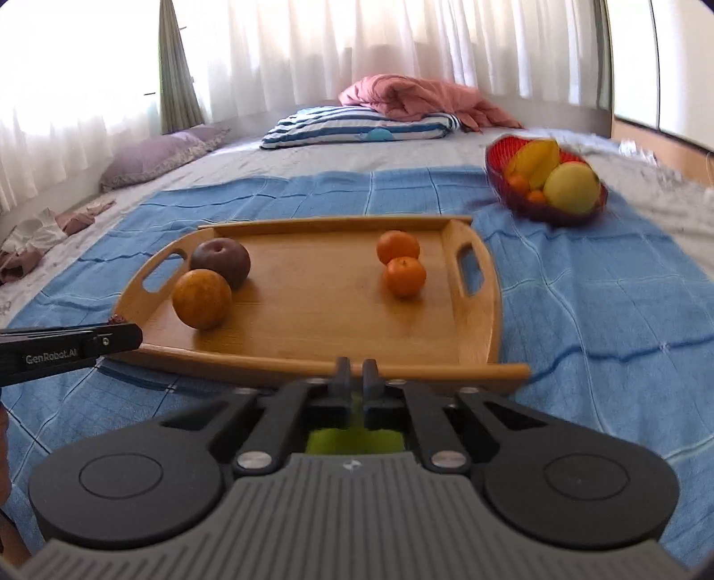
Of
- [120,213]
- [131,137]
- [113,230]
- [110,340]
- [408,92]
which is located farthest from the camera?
[131,137]

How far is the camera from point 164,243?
0.463 meters

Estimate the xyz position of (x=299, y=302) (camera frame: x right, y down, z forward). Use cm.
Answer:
(-5.0, 1.7, 30.5)

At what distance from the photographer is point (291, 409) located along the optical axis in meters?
0.078

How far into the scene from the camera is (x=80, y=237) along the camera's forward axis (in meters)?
0.607

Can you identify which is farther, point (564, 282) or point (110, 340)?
point (564, 282)

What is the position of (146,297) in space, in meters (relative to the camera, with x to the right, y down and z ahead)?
(-0.224, 0.015, 0.312)

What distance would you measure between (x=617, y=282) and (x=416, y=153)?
0.676 m

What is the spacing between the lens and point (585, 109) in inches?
49.73

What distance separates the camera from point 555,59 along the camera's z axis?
1163 mm

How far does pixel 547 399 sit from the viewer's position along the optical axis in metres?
0.183

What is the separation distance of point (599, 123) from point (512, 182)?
1.564m

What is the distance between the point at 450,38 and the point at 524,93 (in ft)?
1.488

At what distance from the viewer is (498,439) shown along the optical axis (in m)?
0.060

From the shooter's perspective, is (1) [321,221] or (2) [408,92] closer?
(1) [321,221]

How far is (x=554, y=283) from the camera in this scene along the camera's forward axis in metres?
0.283

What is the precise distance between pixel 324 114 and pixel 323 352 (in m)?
1.145

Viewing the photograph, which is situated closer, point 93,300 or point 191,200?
point 93,300

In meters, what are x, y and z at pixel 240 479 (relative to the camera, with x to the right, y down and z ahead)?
(-0.020, 0.035, 0.050)

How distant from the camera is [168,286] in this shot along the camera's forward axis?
34.2 centimetres

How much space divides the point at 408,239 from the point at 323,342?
126mm

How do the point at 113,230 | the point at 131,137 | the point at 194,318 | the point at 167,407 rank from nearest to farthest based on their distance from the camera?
the point at 167,407 < the point at 194,318 < the point at 113,230 < the point at 131,137

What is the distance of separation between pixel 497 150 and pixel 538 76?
129.9 centimetres
